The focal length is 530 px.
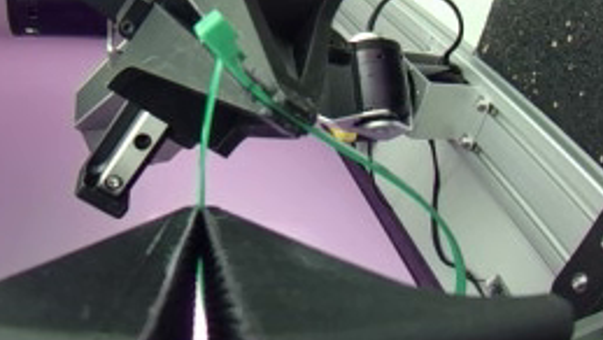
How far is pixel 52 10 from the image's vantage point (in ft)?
0.756

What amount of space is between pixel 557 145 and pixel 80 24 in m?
0.346

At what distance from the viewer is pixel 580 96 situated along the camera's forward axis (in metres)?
0.378

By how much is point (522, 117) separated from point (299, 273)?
395mm

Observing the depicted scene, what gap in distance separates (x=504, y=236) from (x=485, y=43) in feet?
0.596

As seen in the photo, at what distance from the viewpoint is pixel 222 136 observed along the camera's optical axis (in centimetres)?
17.1

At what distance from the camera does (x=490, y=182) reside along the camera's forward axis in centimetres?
45.7

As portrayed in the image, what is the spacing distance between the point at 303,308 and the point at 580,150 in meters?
0.393

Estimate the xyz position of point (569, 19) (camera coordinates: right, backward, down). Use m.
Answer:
(0.223, -0.381, -0.110)

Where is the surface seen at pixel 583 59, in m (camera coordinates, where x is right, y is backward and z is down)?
(0.227, -0.372, -0.076)

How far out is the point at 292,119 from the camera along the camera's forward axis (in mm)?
104

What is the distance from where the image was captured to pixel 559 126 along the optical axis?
0.402 metres

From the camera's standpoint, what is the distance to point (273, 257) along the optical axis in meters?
0.073

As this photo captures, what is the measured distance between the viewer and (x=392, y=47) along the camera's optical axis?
0.438 meters

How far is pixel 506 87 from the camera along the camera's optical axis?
0.450 m

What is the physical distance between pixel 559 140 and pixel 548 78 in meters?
0.055

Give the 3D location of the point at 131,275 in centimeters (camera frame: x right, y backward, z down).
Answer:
(-2.0, -6.3, 1.4)
